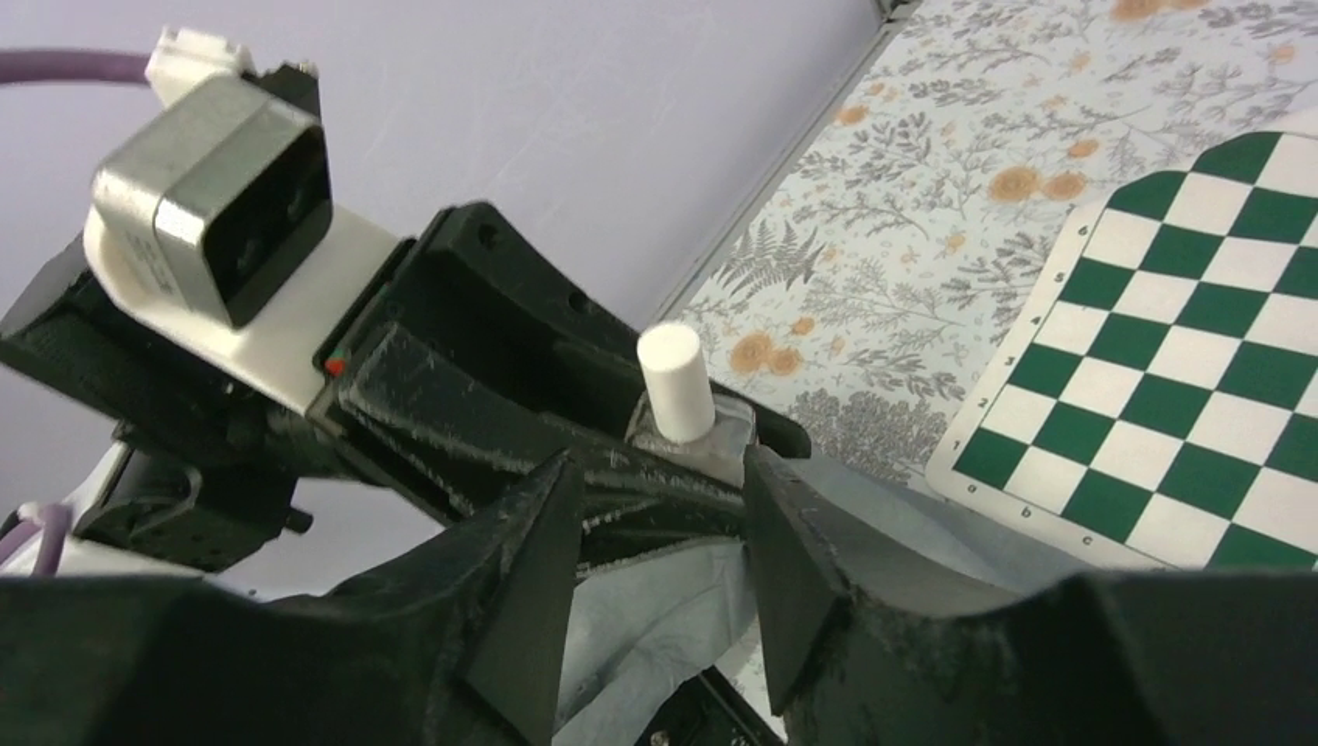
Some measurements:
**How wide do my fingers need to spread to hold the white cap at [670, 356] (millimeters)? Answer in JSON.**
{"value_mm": 15}

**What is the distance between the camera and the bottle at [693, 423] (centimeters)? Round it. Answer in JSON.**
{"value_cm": 17}

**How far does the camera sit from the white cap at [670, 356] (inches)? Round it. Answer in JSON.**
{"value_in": 6}

